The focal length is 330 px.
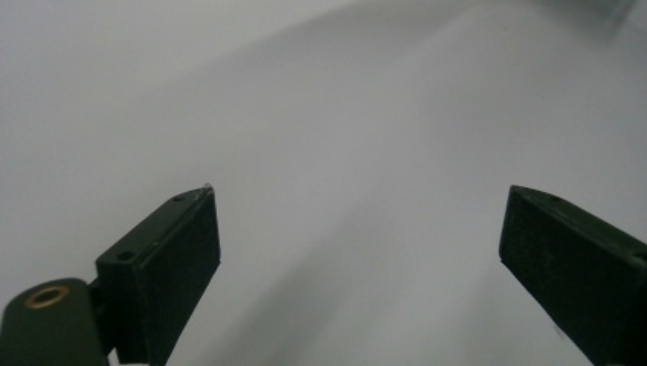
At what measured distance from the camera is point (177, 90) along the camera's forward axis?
0.220 meters

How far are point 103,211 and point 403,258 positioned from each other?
0.488 feet

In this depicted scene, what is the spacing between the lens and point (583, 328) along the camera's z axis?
69mm

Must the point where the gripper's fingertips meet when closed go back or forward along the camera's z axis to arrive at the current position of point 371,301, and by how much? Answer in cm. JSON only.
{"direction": "forward", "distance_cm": 3.4}

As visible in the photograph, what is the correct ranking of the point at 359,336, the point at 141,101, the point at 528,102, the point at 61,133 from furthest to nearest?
the point at 528,102, the point at 141,101, the point at 61,133, the point at 359,336

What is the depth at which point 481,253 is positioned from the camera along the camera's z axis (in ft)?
0.548

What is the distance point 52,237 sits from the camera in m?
0.151

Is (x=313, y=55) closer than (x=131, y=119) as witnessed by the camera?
No

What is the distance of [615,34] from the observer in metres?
0.337

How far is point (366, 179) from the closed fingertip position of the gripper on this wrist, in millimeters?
78

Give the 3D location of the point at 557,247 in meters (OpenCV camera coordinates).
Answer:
(0.053, 0.015, 0.075)

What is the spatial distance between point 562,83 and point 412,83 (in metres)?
0.132

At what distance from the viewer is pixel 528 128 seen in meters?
0.232

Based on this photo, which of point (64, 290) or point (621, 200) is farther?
point (621, 200)

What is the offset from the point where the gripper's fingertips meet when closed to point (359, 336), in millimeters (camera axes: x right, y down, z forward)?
(5, 57, 24)

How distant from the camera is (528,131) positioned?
229mm

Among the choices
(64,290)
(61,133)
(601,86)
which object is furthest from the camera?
(601,86)

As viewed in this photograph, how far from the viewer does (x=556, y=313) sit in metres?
0.077

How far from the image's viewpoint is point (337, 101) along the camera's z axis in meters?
0.229

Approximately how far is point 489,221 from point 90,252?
19.8 cm

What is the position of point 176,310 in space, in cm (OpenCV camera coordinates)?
(-3.3, 2.8, 7.4)

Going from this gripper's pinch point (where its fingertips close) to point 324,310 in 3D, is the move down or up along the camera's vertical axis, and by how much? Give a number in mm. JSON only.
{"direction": "down", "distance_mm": 48}

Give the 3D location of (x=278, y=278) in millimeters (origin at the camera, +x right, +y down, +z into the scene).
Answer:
(-21, 43, 149)

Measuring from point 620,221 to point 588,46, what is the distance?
0.214 metres

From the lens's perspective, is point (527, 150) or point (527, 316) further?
point (527, 150)

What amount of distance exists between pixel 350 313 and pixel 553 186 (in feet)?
0.494

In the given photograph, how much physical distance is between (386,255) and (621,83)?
28.0 centimetres
